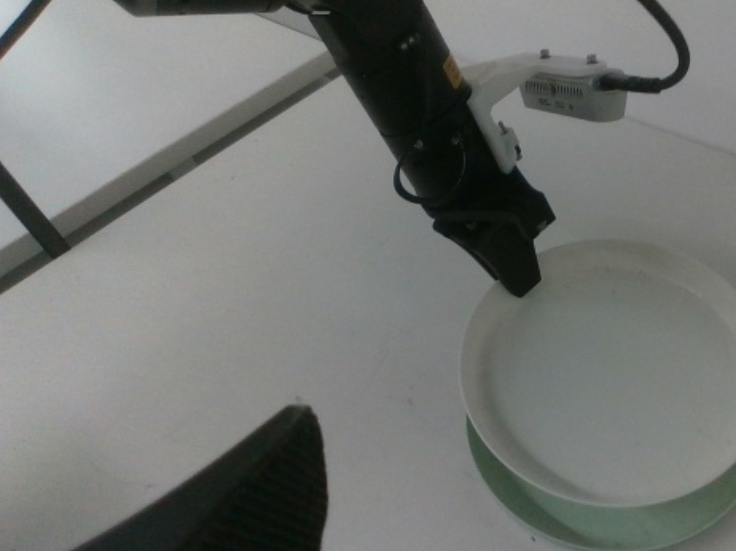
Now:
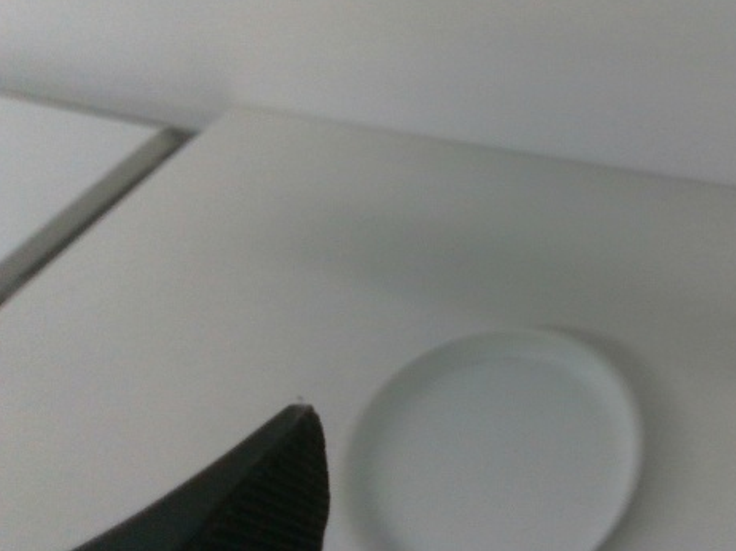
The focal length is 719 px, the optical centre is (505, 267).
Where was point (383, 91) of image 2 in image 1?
[563, 48]
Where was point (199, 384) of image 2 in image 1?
[345, 288]
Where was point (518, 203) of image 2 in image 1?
[677, 184]
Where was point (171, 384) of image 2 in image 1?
[319, 282]
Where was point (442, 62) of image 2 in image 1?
[631, 30]
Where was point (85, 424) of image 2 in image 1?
[238, 300]
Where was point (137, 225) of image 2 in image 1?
[310, 131]
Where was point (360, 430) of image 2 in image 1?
[487, 365]
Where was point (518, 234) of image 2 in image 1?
[671, 215]
